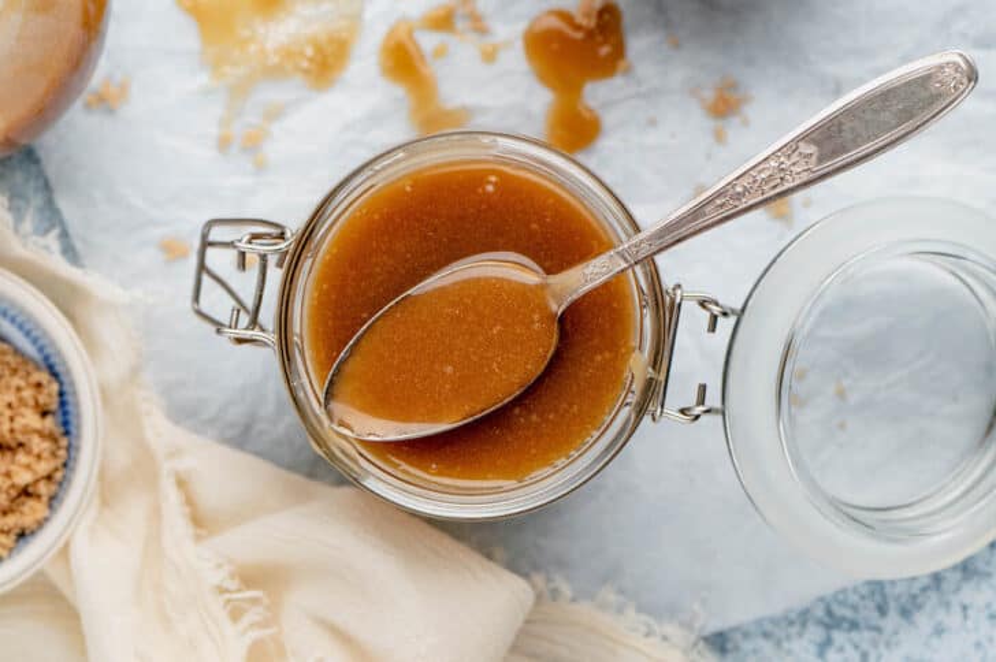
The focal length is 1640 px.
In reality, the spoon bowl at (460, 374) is 1.2 inches wide.
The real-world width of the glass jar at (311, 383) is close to 3.3 inches.
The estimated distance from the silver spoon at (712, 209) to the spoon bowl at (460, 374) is 2.5 inches.
